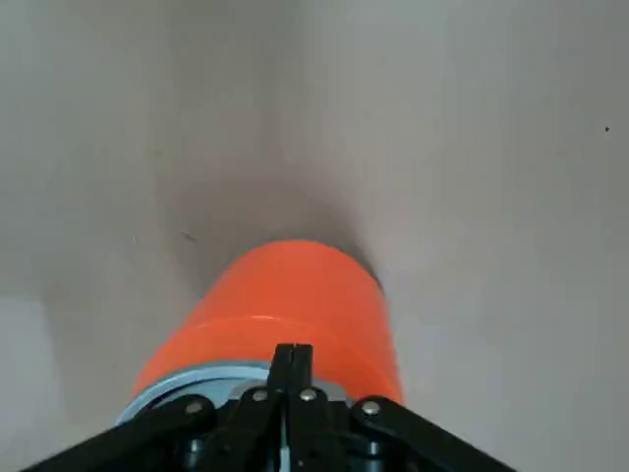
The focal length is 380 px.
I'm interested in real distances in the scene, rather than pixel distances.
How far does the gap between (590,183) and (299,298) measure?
29.5cm

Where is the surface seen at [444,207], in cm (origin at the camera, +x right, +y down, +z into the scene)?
(11.9, -3.1, 35.3)

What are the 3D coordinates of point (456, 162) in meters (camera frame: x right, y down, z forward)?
(0.126, -0.071, 0.342)

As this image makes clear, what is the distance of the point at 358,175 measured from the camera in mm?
350

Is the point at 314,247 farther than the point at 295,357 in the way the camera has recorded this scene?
Yes

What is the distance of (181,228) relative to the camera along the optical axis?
372mm

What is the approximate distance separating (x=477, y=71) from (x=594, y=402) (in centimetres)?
36.1

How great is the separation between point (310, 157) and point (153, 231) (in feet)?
0.56

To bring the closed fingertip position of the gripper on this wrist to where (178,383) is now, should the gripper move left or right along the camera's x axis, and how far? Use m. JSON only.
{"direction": "left", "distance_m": 0.046}

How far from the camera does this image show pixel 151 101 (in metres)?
0.34

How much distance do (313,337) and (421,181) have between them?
0.710ft

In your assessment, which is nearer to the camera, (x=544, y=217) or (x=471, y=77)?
(x=471, y=77)

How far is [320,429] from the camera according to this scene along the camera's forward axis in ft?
0.29

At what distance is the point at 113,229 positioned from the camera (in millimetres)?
377

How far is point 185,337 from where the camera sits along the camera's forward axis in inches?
7.26

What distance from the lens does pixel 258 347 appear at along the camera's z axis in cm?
16.9

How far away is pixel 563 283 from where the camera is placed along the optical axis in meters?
0.37

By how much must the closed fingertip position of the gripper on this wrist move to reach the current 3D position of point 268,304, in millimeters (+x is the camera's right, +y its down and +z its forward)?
(-17, -17, 50)

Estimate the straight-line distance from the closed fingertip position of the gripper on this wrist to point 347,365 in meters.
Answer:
0.03

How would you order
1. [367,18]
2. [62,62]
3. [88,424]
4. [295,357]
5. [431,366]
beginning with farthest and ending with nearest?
[88,424]
[431,366]
[62,62]
[367,18]
[295,357]

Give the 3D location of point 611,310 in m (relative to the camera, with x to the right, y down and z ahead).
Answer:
(0.290, 0.067, 0.371)

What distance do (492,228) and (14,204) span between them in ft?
1.53

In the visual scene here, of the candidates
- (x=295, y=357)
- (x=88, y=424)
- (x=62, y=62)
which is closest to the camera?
(x=295, y=357)

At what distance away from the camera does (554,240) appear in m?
0.35

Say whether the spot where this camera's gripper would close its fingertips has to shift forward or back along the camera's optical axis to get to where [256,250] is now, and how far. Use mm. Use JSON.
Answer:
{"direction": "forward", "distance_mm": 177}

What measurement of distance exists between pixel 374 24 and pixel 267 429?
322 millimetres
